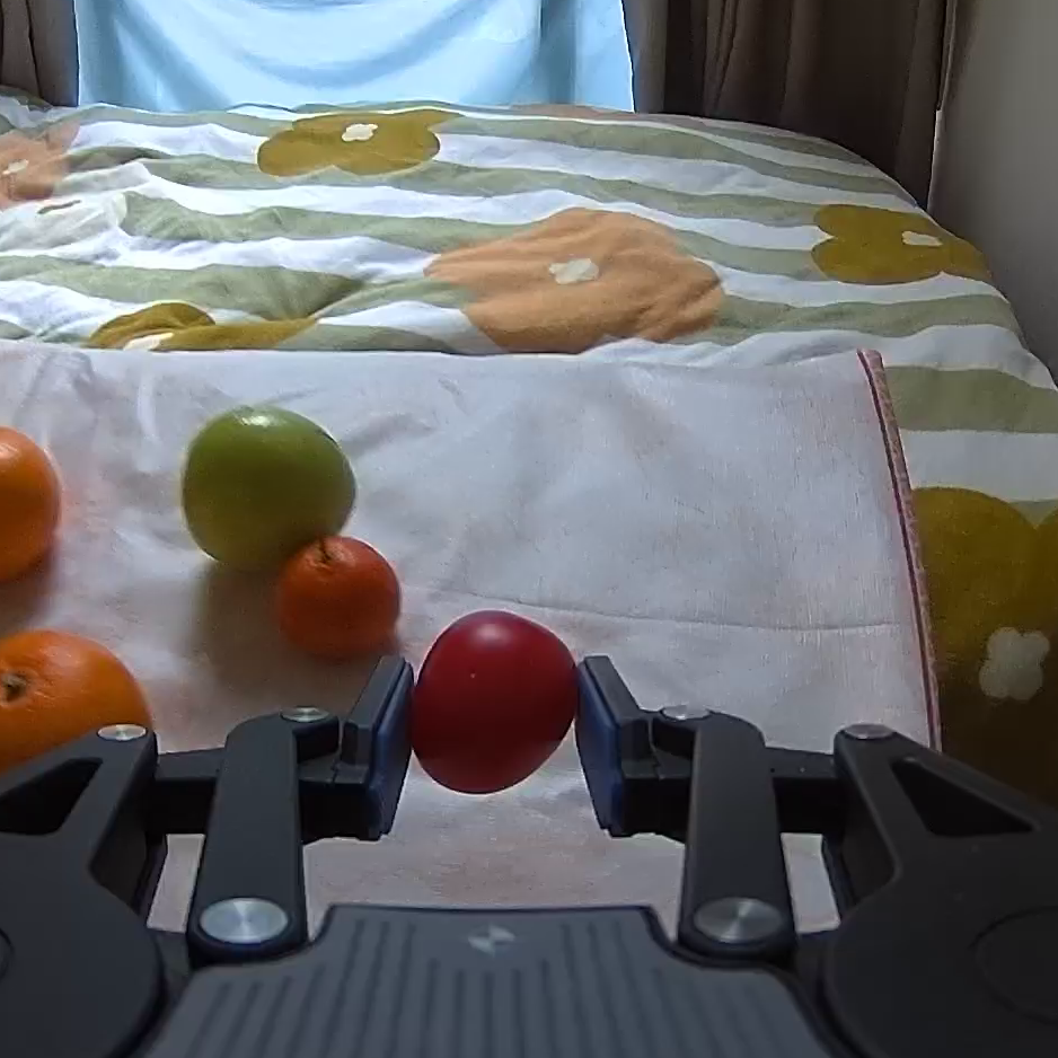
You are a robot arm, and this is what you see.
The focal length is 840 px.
<question>What gripper opening do I need for the red fruit seen at x=495, y=699 (centimeters)? No need to be exact.</question>
<answer>About 3 cm.</answer>
<question>How far from the camera would you say the red fruit seen at x=495, y=699 is (centimeters)? No need to be exact.</question>
<answer>About 13 cm.</answer>
<question>Tell me the distance from the viewpoint to the flowered quilt seen at x=366, y=237. Answer in centimeters. No need to be exact.</question>
<answer>About 87 cm.</answer>
